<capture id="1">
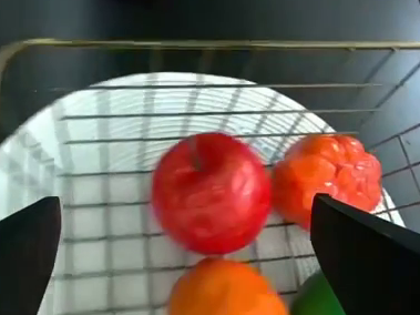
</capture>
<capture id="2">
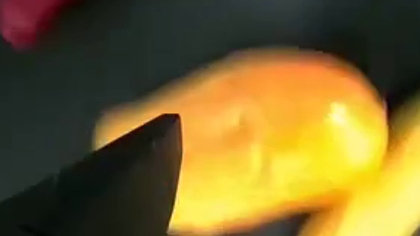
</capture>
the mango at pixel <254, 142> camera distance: 15 centimeters
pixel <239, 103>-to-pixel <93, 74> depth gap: 7 centimeters
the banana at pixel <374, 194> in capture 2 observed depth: 16 centimeters
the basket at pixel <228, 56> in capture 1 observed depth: 35 centimeters
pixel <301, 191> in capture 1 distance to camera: 26 centimeters
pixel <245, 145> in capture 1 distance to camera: 24 centimeters
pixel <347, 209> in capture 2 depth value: 16 centimeters
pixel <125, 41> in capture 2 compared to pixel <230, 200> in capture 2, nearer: Pixel <230, 200> in capture 2
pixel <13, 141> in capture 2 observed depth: 25 centimeters
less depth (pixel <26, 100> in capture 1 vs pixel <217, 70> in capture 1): Pixel <26, 100> in capture 1
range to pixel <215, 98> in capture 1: 33 centimeters
